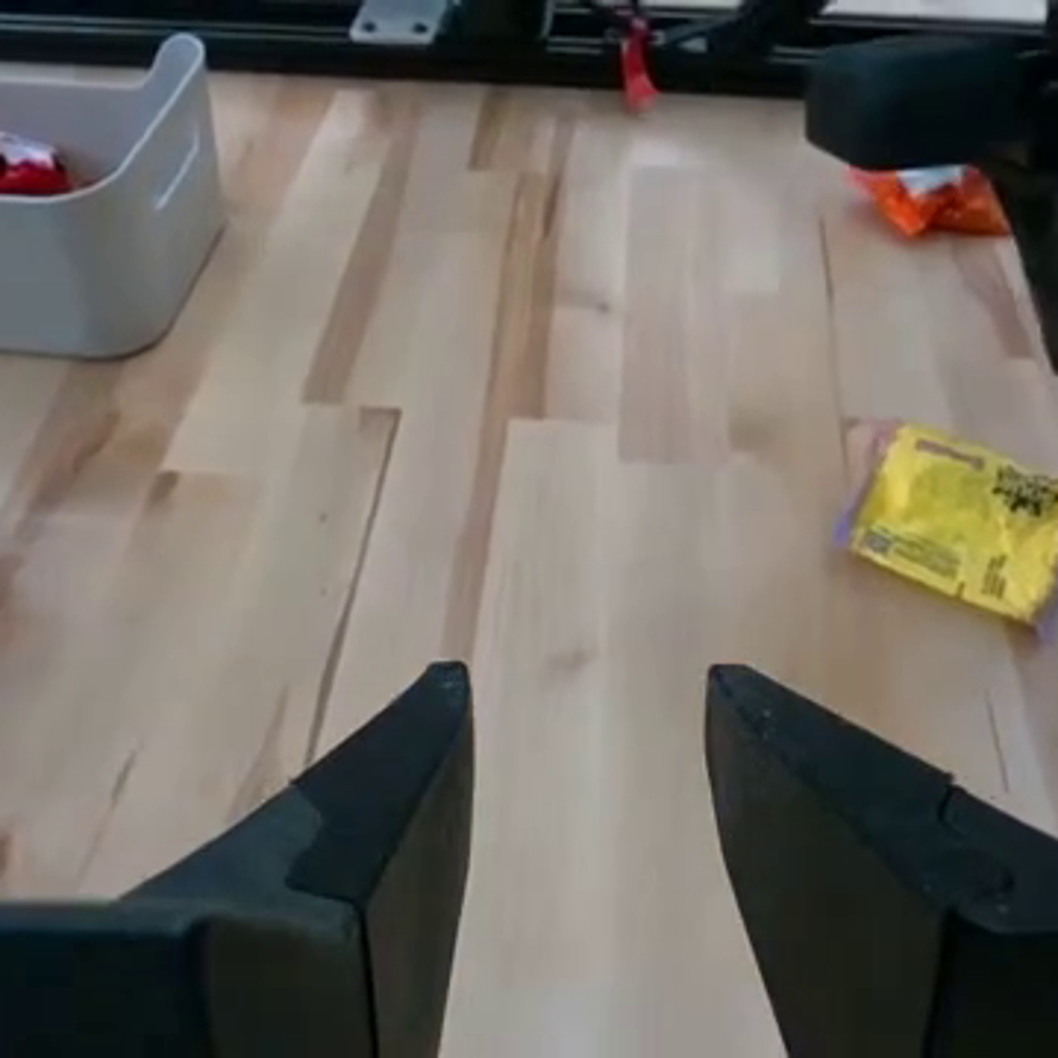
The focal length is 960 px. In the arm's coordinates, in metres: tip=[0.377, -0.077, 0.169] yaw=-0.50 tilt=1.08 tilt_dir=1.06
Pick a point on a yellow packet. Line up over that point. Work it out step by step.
Yellow packet: pixel (962, 518)
Going straight down, the gripper lands: below the picture
Gap right in the picture ≈ 0.157 m
Gap up in the picture ≈ 0.175 m
Picture right, in the arm's axes = (cos(yaw), sin(yaw)) = (cos(-0.50), sin(-0.50)) = (0.878, -0.479)
Picture up, in the arm's axes = (-sin(yaw), cos(yaw)) = (0.479, 0.878)
Move = gap right × picture right + gap up × picture up = 0.157 × (0.878, -0.479) + 0.175 × (0.479, 0.878) = (0.222, 0.078) m
Goal = tip + move = (0.377, -0.077) + (0.222, 0.078) = (0.599, 0.001) m
Length of the move = √(0.222² + 0.078²) = 0.235 m
Lined up before moving (within 0.02 m)? 0.235 ≥ 0.02, so no
